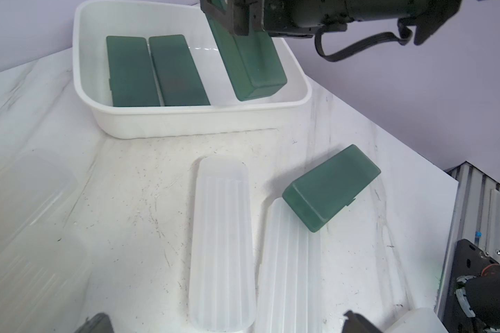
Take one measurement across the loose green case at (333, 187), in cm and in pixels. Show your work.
True size ≈ 6.9 cm
Edge pixels: (316, 166), (348, 204)
Size in pixels = √((348 - 316)² + (204 - 166)²) = 50 px
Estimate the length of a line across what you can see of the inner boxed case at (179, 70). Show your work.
True size ≈ 7.0 cm
Edge pixels: (157, 77), (195, 67)
Size in pixels = √((195 - 157)² + (77 - 67)²) = 39 px
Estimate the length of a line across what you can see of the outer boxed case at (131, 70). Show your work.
True size ≈ 6.9 cm
Edge pixels: (109, 74), (153, 67)
Size in pixels = √((153 - 109)² + (74 - 67)²) = 45 px
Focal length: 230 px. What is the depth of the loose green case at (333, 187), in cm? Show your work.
Distance from the camera = focal length · true size / size in pixels = 230 · 6.9 / 50 = 31.7 cm
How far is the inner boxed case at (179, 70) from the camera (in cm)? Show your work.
Distance from the camera = focal length · true size / size in pixels = 230 · 7.0 / 39 = 41.3 cm
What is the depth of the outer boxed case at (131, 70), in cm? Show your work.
Distance from the camera = focal length · true size / size in pixels = 230 · 6.9 / 45 = 35.3 cm
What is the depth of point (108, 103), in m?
0.37
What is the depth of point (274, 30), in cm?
20.9
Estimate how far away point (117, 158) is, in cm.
33.7
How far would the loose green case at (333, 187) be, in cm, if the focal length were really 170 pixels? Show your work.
Distance from the camera = focal length · true size / size in pixels = 170 · 6.9 / 50 = 23.5 cm
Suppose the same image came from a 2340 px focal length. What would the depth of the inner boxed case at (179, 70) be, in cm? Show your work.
Distance from the camera = focal length · true size / size in pixels = 2340 · 7.0 / 39 = 420.0 cm
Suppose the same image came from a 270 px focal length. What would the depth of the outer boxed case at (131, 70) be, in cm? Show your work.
Distance from the camera = focal length · true size / size in pixels = 270 · 6.9 / 45 = 41.4 cm
